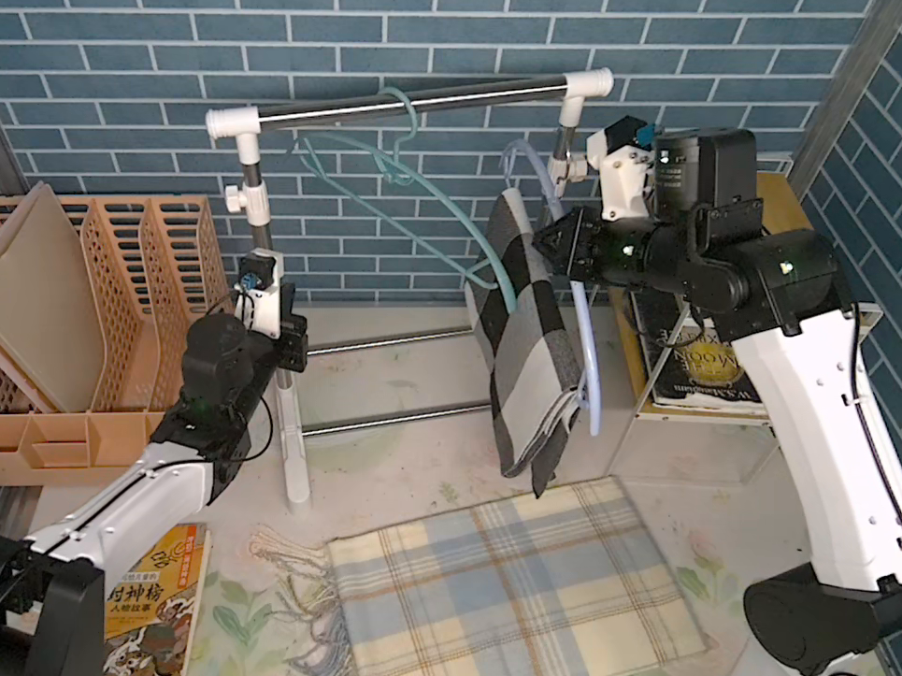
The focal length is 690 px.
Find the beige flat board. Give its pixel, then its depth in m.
(43, 311), 0.969 m
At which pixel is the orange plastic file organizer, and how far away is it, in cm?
(133, 294), 113.0 cm
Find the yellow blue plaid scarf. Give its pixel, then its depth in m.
(479, 610), 0.879 m
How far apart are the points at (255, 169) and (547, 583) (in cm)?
63.2
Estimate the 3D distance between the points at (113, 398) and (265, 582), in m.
0.38
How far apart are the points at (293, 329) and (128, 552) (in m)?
0.30
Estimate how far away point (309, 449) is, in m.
1.03
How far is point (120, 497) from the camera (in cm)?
54.2
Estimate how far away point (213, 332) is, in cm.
65.1
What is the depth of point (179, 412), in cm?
68.6
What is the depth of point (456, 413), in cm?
104.5
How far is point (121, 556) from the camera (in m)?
0.51
